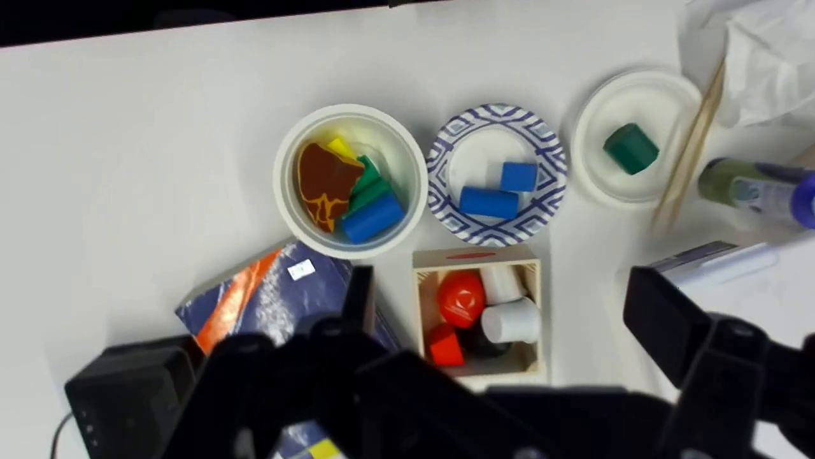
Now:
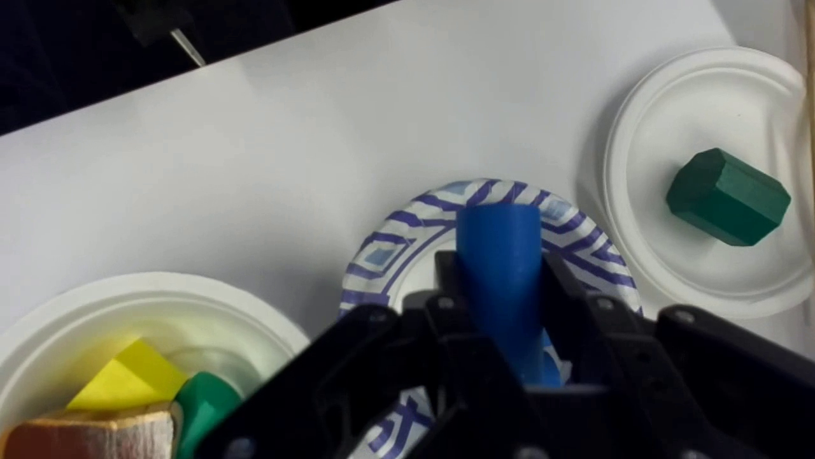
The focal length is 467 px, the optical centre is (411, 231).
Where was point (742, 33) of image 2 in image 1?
[689, 67]
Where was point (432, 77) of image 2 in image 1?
[508, 43]
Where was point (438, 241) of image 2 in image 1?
[485, 127]
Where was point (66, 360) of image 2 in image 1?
[322, 131]
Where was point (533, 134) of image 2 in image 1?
[549, 88]
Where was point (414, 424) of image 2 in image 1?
[446, 206]
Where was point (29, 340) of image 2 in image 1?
[321, 119]
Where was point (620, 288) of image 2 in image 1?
[559, 174]
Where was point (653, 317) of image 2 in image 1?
[575, 198]
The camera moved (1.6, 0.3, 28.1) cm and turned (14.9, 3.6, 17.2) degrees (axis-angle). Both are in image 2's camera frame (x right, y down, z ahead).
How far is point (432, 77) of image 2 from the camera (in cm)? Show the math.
Match in image 1: (508, 43)
Lens distortion: small
Corrected for the turn = (508, 43) rotated by (-14.9, -3.6, -17.2) degrees = (435, 159)
Shift in y = 159 − 77 = 82 px
Pixels from centre = 159 − 231 = -72 px
Depth = (focal length × move down − pixels from centre × move ahead) ÷ shift = (467 × 0.3 − (-72) × 28.1) ÷ 82 = (140.1 − (-2023.2)) ÷ 82 = 2163.3 ÷ 82 = 26.4 cm
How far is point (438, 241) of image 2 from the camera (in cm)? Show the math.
Match in image 1: (485, 127)
Lens distortion: small
Corrected for the turn = (485, 127) rotated by (-14.9, -3.6, -17.2) degrees = (439, 236)
Shift in y = 236 − 241 = -5 px, too small to triangulate
Depth ≈ 25.8 cm
